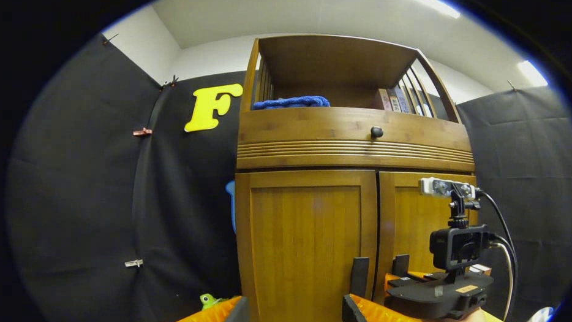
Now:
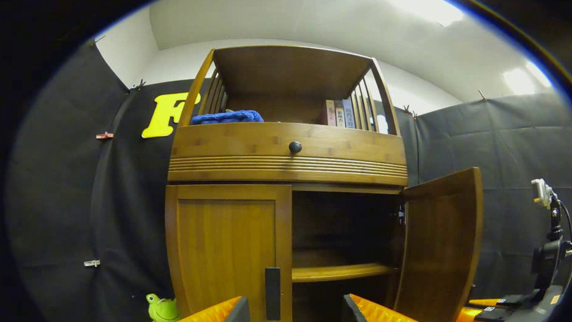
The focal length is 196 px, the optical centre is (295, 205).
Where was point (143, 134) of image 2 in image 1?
[186, 128]
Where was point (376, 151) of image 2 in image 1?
[445, 138]
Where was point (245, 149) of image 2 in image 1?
[322, 133]
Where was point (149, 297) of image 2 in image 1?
[204, 298]
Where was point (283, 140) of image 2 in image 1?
[361, 125]
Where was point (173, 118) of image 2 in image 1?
[217, 111]
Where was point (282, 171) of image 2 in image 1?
[364, 156]
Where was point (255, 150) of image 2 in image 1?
[333, 135]
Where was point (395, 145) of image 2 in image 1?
[460, 132]
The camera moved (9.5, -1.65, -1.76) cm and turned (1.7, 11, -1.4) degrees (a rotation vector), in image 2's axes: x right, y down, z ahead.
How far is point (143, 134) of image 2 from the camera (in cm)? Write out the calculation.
In image 1: (186, 128)
Lens distortion: too large to triangulate
Depth by eye ≈ 67.5 cm
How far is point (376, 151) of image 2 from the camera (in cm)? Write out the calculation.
In image 1: (445, 138)
Lens distortion: too large to triangulate
Depth by eye ≈ 42.5 cm
